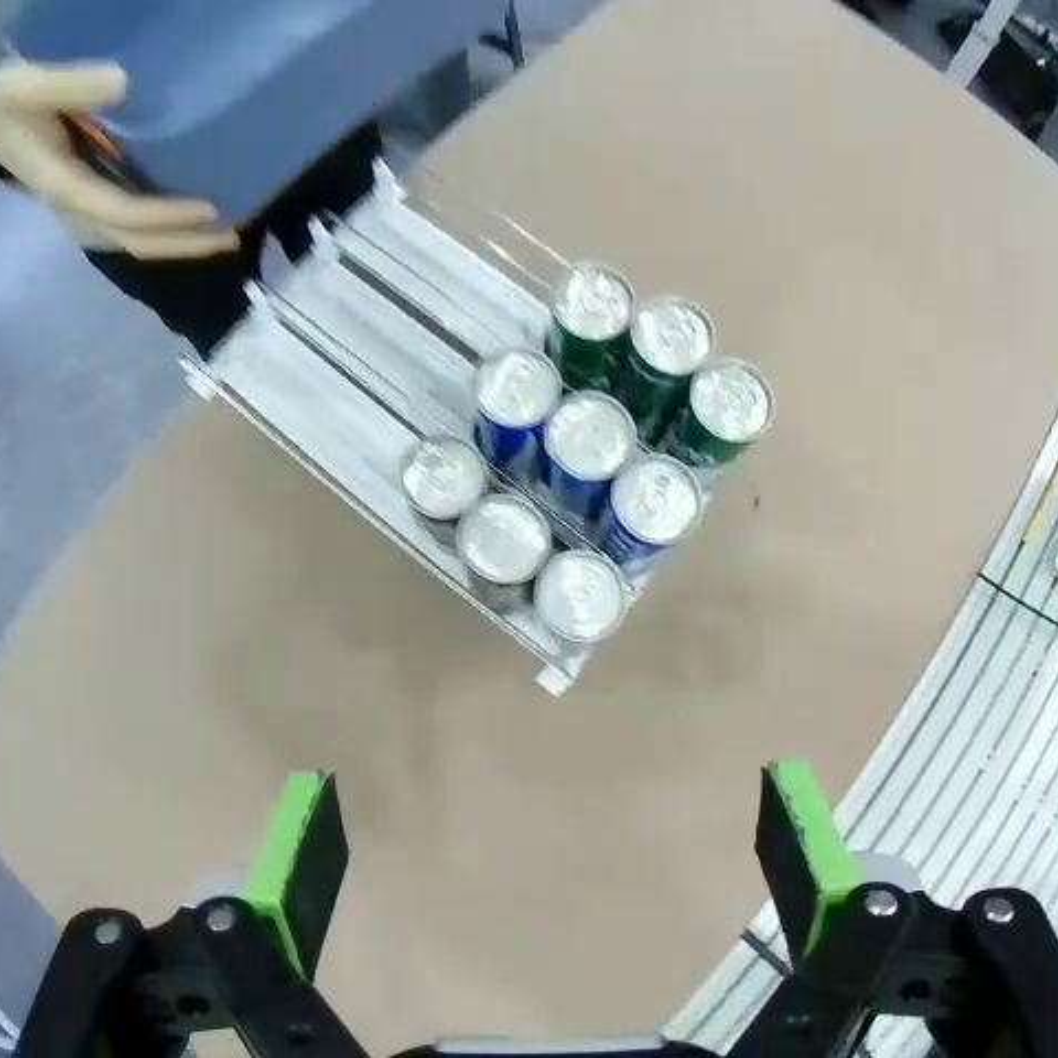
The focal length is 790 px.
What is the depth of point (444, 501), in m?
0.460
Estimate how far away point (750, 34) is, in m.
0.701
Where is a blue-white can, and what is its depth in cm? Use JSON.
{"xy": [516, 384], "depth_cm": 46.0}
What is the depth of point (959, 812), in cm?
68.6
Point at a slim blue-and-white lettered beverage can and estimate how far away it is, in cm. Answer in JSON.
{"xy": [653, 505], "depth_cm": 44.8}
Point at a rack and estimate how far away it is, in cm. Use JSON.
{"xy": [351, 362], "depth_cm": 59.9}
